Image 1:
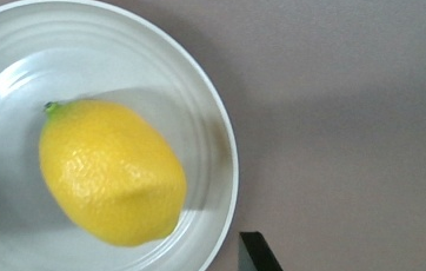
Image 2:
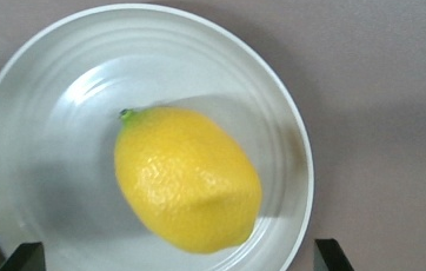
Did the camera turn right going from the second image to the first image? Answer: yes
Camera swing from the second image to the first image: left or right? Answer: right
